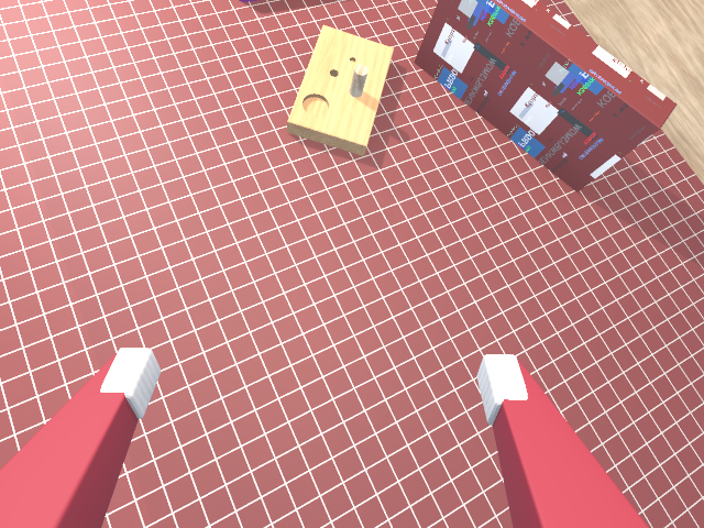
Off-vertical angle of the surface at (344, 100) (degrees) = 90
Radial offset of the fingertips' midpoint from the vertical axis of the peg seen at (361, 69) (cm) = 22
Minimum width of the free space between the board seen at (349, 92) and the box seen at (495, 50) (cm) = 2
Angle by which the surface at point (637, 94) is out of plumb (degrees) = 90
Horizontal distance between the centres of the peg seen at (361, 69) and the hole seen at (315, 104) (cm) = 3
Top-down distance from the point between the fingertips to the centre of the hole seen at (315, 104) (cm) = 20
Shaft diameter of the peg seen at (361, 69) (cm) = 1
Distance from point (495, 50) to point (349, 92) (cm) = 11
